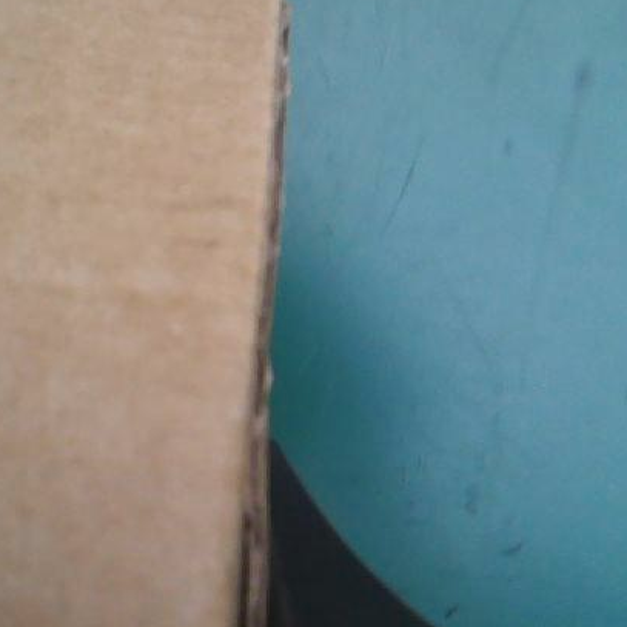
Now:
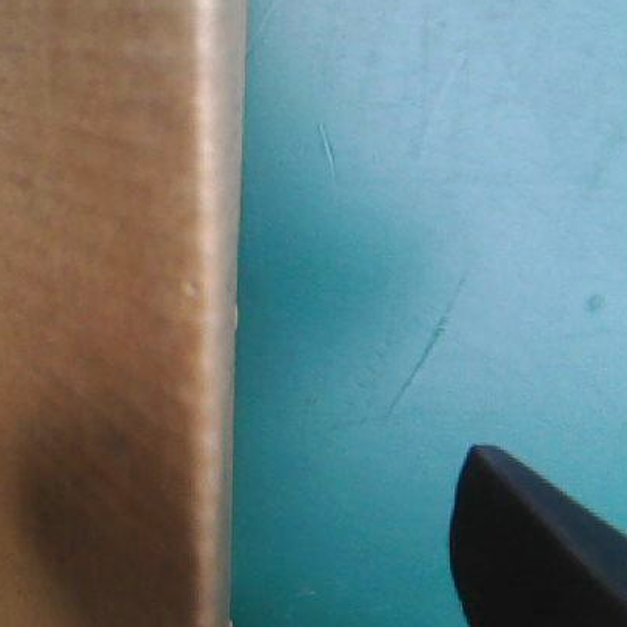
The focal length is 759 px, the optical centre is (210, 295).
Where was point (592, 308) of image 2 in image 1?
[509, 124]
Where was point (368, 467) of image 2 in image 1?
[374, 250]
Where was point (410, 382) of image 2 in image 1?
[395, 187]
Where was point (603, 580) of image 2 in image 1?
on the gripper
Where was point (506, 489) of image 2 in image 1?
on the gripper
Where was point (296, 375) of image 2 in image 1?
[319, 189]
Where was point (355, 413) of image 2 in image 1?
[360, 212]
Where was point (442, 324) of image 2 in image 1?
[412, 145]
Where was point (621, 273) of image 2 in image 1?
[524, 98]
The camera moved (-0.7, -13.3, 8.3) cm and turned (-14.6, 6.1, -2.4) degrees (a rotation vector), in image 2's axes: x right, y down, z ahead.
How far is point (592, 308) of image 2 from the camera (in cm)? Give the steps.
In image 1: (509, 124)
Lens distortion: small
Without the rotation = (509, 124) rotated by (14.6, -6.1, 2.4) degrees = (453, -73)
Parallax in y = -73 − 308 = -381 px
Pixels from centre = -73 − 295 = -368 px
Depth = (focal length × move down − pixels from centre × move ahead) / parallax = (759 × (-13.3) − (-368) × 8.3) / (-381) = (-10094.7 − (-3054.4)) / (-381) = -7040.3 / (-381) = 18.5 cm
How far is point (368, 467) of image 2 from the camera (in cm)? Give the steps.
In image 1: (374, 250)
Lens distortion: small
Without the rotation = (374, 250) rotated by (14.6, -6.1, 2.4) degrees = (302, 57)
Parallax in y = 57 − 467 = -410 px
Pixels from centre = 57 − 295 = -238 px
Depth = (focal length × move down − pixels from centre × move ahead) / parallax = (759 × (-13.3) − (-238) × 8.3) / (-410) = (-10094.7 − (-1975.4)) / (-410) = -8119.3 / (-410) = 19.8 cm
